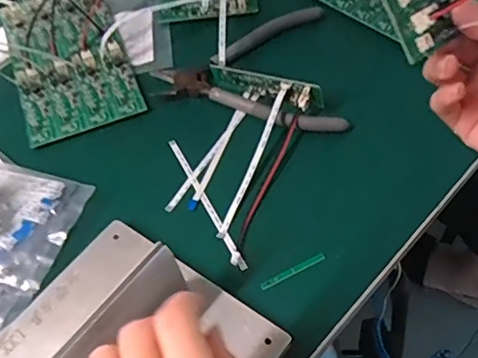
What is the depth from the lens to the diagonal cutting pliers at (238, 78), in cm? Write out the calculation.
Edge pixels: (152, 72), (350, 127)
True span across the view ≈ 16.1 cm
Span in the image = √((350 − 152)² + (127 − 72)²) = 205 px
Focal length ≈ 520 px
Depth = focal length × true span ÷ span in the image = 520 × 16.1 ÷ 205 = 40.8 cm
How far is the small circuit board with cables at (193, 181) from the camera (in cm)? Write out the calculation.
Edge pixels: (245, 91), (243, 271)
True span across the view ≈ 12.2 cm
Span in the image = √((245 − 243)² + (271 − 91)²) = 180 px
Depth = focal length × true span ÷ span in the image = 520 × 12.2 ÷ 180 = 35.2 cm
